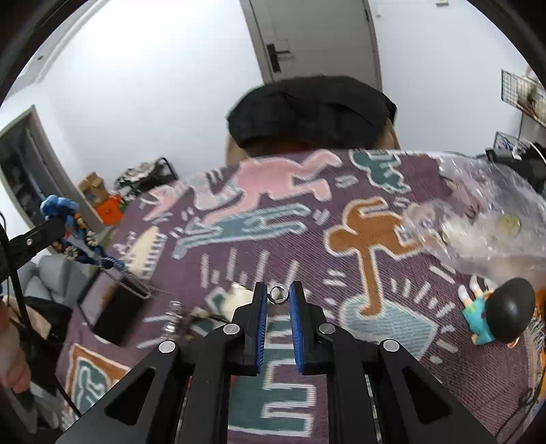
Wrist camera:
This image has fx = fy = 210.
How far into the scene is the spot at column 111, row 323, counting from the camera?
Answer: 21.6 cm
How far into the scene is the spot at column 239, row 319, counting from the camera?
Answer: 9.1 cm
How far into the scene is the spot at column 183, row 370, counting from the camera?
Answer: 6.3 cm
